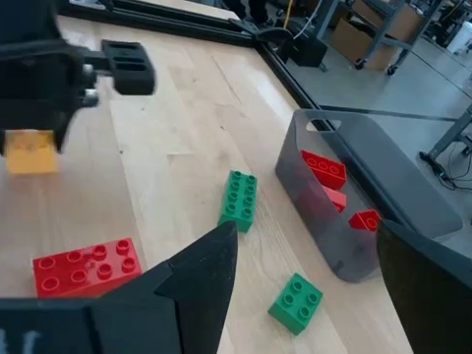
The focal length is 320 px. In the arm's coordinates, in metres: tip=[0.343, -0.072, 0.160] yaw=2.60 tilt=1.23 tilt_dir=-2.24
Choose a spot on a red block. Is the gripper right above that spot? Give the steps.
Red block: pixel (80, 273)
Going straight down, the gripper lands: below the picture
Offset right in the picture ≈ -0.100 m
Offset up in the picture ≈ 0.050 m
Picture right, in the arm's axes = (cos(yaw), sin(yaw)) = (cos(2.60), sin(2.60)) = (-0.857, 0.516)
Picture up, in the arm's axes = (-sin(yaw), cos(yaw)) = (-0.516, -0.857)
Move = offset right × picture right + offset up × picture up = -0.100 × (-0.857, 0.516) + 0.050 × (-0.516, -0.857) = (0.060, -0.094) m
New position = tip + move = (0.343, -0.072) + (0.060, -0.094) = (0.403, -0.166) m
Distance to move = √(0.060² + (-0.094)²) = 0.112 m
Lined up (within 0.02 m)? 0.112 ≥ 0.02, so no
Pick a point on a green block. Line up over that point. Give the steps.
Green block: pixel (294, 308)
Going straight down, the gripper lands: below the picture
Offset right in the picture ≈ 0.061 m
Offset up in the picture ≈ 0.055 m
Picture right, in the arm's axes = (cos(yaw), sin(yaw)) = (cos(2.60), sin(2.60)) = (-0.857, 0.516)
Picture up, in the arm's axes = (-sin(yaw), cos(yaw)) = (-0.516, -0.857)
Move = offset right × picture right + offset up × picture up = 0.061 × (-0.857, 0.516) + 0.055 × (-0.516, -0.857) = (-0.081, -0.016) m
New position = tip + move = (0.343, -0.072) + (-0.081, -0.016) = (0.262, -0.088) m
Distance to move = √((-0.081)² + (-0.016)²) = 0.083 m
Lined up already (within 0.02 m)? 0.083 ≥ 0.02, so no
